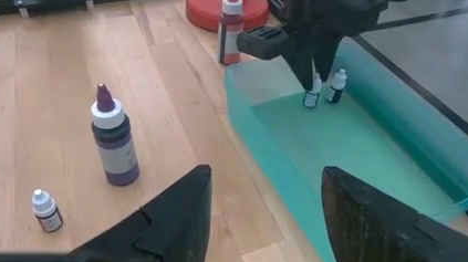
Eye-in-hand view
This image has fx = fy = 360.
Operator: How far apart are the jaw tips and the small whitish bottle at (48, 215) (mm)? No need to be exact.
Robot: 278 mm.
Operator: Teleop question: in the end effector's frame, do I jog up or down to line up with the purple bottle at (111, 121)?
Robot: Down.
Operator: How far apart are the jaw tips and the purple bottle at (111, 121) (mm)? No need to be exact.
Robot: 241 mm.
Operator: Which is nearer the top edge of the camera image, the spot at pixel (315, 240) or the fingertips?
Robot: The fingertips.
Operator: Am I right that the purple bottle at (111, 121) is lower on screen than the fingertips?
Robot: No.
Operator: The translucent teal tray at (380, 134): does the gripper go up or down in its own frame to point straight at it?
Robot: Down.
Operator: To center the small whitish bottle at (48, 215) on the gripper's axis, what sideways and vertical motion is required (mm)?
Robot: Left 175 mm / down 129 mm.
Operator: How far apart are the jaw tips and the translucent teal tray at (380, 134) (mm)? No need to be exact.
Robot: 384 mm.
